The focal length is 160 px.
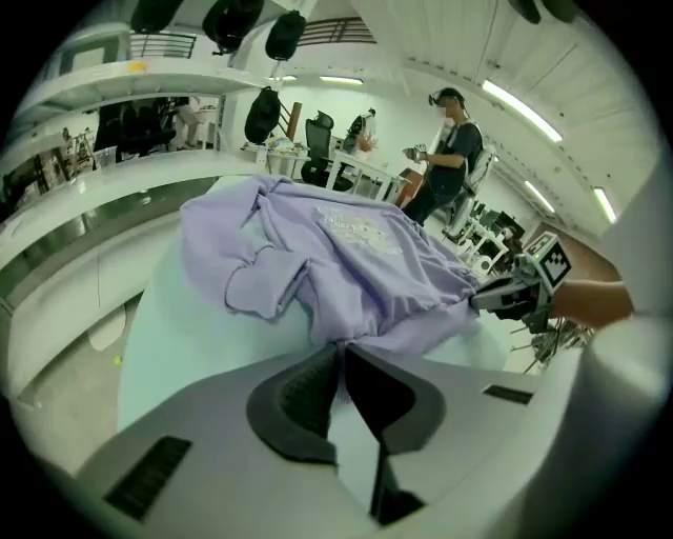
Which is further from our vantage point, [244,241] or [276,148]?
[276,148]

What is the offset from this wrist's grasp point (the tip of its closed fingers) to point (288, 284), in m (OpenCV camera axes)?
(-0.055, -0.036, 0.042)

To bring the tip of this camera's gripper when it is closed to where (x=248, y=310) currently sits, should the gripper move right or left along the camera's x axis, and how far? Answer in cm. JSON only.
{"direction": "left", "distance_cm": 9.3}

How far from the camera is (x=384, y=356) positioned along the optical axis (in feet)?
0.288

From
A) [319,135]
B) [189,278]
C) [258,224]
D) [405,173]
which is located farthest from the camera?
[405,173]

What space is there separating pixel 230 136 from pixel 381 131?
3.781 m

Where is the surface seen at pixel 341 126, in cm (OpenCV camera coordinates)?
(12.0, -362.8, 326.6)

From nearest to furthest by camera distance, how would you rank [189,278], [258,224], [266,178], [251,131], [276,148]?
1. [189,278]
2. [258,224]
3. [266,178]
4. [251,131]
5. [276,148]

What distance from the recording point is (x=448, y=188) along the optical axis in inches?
38.52

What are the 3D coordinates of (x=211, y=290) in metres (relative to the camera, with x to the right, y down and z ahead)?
(-0.130, 0.024, 0.139)

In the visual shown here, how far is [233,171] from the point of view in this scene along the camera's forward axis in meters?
0.620

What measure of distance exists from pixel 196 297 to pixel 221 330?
0.059 m

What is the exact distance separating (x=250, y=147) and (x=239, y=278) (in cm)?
102.3

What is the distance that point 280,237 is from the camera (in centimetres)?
20.3

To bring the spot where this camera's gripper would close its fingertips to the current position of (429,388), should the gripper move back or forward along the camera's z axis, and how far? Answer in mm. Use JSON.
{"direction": "back", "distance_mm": 59}

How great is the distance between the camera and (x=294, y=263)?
0.164 metres

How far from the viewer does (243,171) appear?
66.0cm

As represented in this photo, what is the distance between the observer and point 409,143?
302.7 cm

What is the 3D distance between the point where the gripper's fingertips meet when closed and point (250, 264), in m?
0.127

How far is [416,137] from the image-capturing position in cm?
289.5

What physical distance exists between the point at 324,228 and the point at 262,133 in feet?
2.299

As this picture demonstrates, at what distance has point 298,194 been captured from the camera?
324mm

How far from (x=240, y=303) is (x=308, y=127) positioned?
6.324 feet

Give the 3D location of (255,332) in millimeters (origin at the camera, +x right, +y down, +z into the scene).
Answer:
(-76, 60, 132)

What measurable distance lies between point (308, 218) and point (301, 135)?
189.26 inches

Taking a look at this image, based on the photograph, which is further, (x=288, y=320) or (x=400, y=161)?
(x=400, y=161)

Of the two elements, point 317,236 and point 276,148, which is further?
point 276,148
